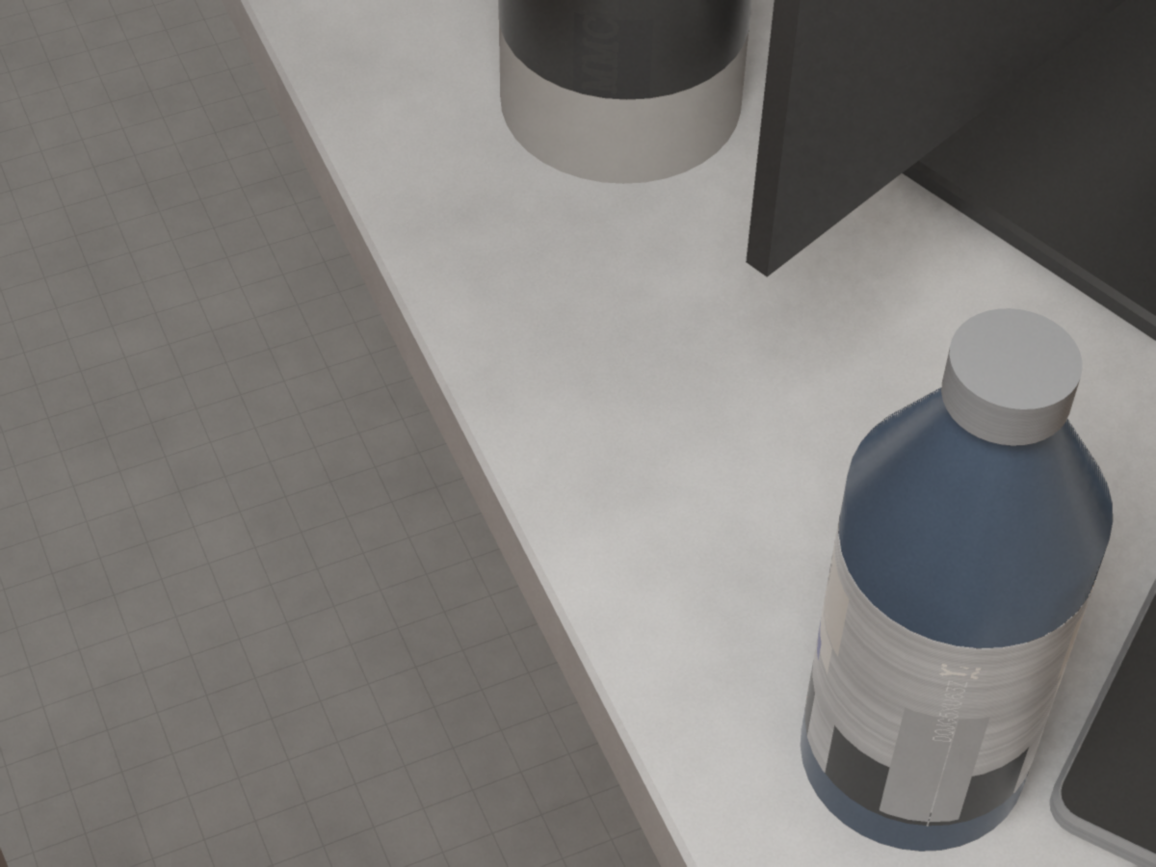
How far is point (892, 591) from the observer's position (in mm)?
531

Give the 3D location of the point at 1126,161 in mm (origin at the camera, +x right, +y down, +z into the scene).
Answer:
(192, -95, 773)

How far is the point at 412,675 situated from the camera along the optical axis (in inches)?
59.49

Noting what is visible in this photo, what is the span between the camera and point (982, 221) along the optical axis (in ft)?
2.498

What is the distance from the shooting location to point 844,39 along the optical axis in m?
0.565

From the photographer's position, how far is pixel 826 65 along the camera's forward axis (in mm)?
566

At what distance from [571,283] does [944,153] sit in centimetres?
14.2

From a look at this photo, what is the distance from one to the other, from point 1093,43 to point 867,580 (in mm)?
347

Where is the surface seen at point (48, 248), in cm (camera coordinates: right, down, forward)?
(-42.1, -14.8, 175.4)

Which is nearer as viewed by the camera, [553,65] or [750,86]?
[553,65]

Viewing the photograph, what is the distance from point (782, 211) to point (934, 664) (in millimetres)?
133

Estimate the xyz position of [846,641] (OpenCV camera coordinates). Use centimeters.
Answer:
(6.9, 5.3, 56.4)

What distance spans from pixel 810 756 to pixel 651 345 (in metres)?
0.167

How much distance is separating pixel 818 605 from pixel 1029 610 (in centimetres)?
14.8

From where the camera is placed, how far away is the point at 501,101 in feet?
2.609

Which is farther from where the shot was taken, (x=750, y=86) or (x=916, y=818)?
(x=750, y=86)

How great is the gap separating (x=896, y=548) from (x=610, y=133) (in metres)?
0.275

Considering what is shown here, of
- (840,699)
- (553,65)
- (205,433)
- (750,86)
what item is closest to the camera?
(840,699)

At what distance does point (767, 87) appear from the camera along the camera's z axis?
1.854 feet

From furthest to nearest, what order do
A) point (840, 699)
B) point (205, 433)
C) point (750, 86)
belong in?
1. point (205, 433)
2. point (750, 86)
3. point (840, 699)

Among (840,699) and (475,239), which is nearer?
(840,699)

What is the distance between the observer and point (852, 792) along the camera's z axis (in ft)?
1.987

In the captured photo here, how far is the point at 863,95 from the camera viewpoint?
59.2 cm
